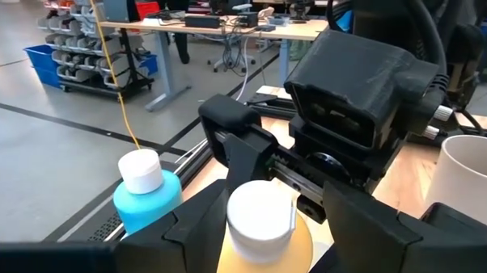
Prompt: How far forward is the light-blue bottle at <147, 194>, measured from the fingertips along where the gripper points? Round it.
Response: Looks like 7cm.

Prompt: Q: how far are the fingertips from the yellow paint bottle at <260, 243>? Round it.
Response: It measures 2cm.

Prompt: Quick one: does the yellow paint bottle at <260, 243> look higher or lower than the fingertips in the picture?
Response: The yellow paint bottle at <260, 243> is lower in the picture.

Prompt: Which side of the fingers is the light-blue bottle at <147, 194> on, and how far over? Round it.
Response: Looks like 9cm left.

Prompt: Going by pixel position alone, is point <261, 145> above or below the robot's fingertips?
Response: Point <261, 145> appears above the robot's fingertips in the photo.

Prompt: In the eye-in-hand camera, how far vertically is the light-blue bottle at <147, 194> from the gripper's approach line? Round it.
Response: Nudge it 4cm down.

